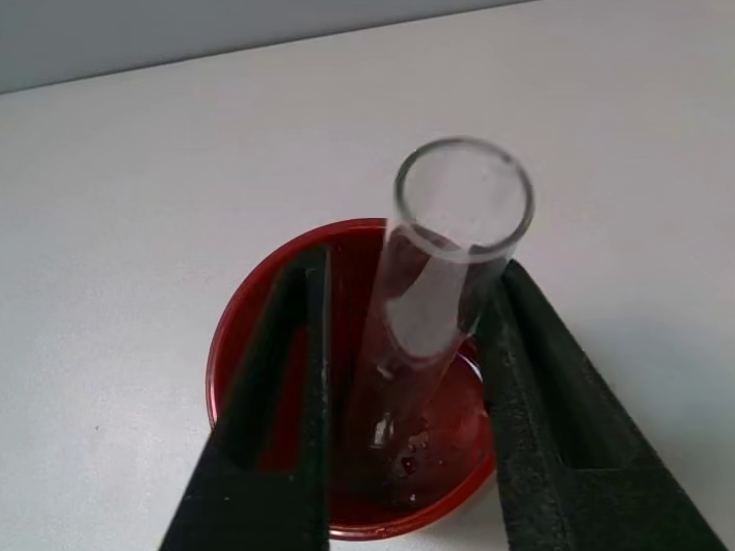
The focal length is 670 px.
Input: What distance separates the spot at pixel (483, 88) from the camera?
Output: 29.7 centimetres
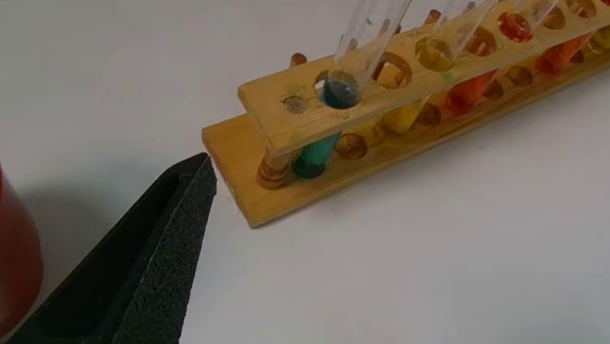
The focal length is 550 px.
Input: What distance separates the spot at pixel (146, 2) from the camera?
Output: 37.8 centimetres
